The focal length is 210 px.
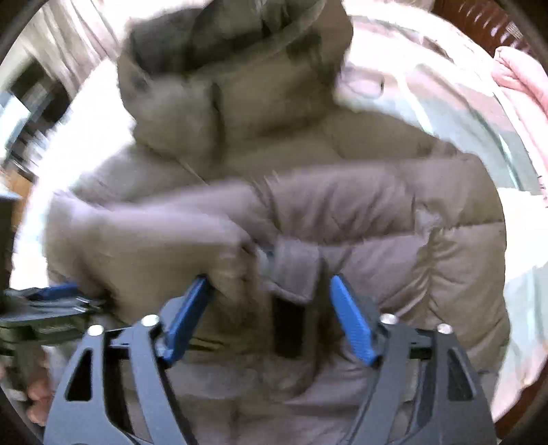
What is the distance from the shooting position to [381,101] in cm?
24.2

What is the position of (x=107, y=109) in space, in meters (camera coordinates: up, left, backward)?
(0.245, 0.338, -0.296)

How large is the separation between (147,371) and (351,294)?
8.5 centimetres

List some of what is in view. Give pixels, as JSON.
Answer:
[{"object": "sleeve cuff", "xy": [291, 270]}, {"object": "pink cloth", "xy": [524, 82]}]

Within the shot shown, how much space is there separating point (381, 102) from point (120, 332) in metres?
0.368

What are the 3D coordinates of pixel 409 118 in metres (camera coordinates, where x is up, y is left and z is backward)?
(0.158, -0.210, -0.232)

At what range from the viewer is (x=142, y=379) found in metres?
0.040

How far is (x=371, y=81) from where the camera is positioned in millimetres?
256

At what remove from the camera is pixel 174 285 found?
0.101m

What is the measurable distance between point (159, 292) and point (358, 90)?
13.48 inches

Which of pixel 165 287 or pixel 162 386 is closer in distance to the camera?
pixel 162 386

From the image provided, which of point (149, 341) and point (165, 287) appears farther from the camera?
point (165, 287)

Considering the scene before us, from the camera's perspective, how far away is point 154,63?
0.169 metres

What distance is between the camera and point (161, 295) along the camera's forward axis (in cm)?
10.2

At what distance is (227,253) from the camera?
10.0 centimetres

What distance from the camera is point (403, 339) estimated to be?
0.178 feet

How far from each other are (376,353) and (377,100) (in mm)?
322
